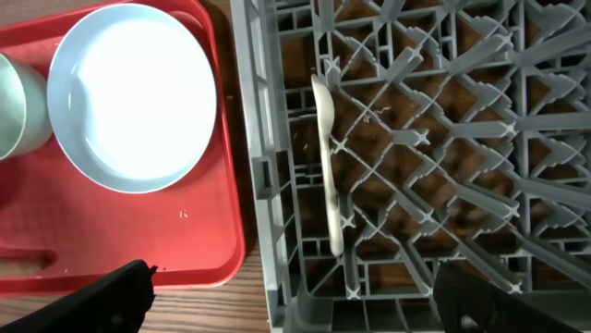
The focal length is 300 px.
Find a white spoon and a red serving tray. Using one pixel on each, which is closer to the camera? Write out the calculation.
White spoon: pixel (329, 166), depth ~ 24.3 cm
Red serving tray: pixel (138, 230), depth ~ 33.1 cm
Compare the depths: 24.3 < 33.1
Closer: white spoon
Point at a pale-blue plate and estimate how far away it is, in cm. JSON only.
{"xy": [129, 97], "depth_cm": 31.4}
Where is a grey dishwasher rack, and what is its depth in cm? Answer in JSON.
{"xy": [268, 185], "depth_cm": 21.3}
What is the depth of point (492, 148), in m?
0.26
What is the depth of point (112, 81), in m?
0.32
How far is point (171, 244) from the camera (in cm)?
32.6
